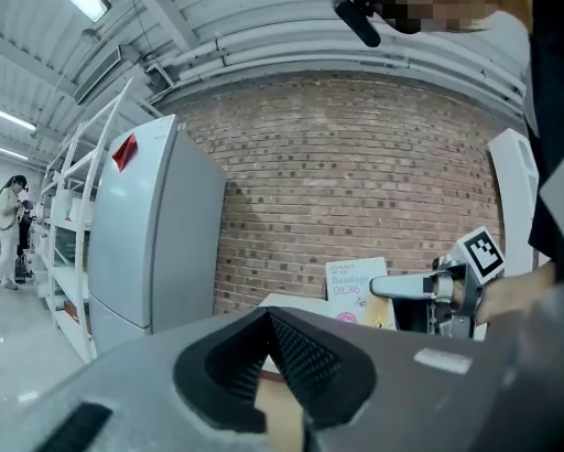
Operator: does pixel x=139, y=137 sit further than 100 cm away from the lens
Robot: no
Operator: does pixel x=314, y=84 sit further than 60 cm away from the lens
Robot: yes
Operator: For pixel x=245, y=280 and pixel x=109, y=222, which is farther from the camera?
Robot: pixel x=245, y=280
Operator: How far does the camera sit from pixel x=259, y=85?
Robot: 120.6 cm
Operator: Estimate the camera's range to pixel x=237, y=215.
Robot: 107.4 cm
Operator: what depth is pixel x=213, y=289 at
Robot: 95.3 cm
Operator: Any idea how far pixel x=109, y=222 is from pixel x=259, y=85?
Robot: 153.5 cm
